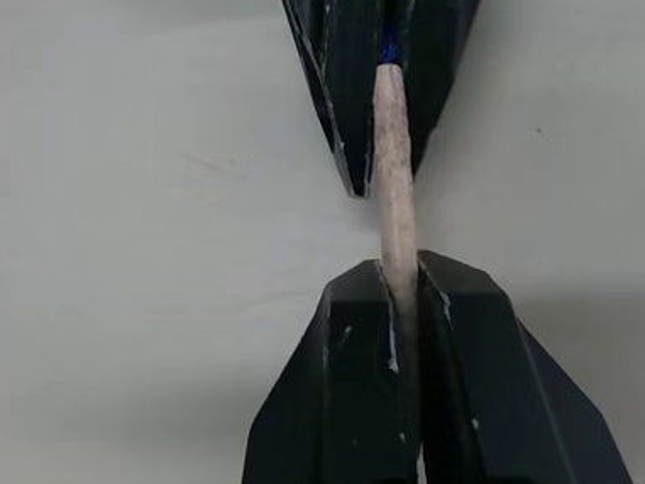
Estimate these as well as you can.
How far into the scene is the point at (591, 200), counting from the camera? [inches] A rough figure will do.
4 in.
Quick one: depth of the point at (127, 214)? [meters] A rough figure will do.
0.12 m.
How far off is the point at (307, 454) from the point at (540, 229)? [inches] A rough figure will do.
2 in.
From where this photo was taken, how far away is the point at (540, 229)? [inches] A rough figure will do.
4 in.
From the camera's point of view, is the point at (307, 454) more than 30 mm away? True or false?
True.
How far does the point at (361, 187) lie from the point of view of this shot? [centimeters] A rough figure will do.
10 cm.
